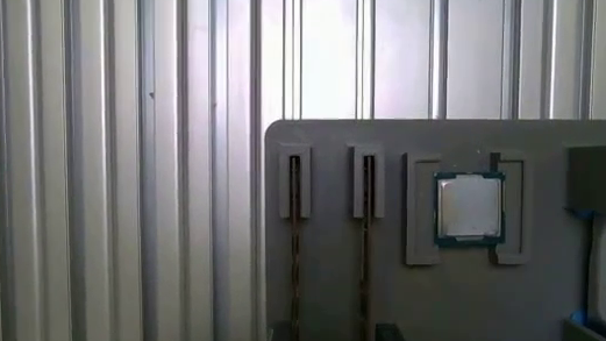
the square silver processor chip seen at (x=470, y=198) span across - 3.4 centimetres
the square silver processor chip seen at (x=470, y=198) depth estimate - 23.1 centimetres
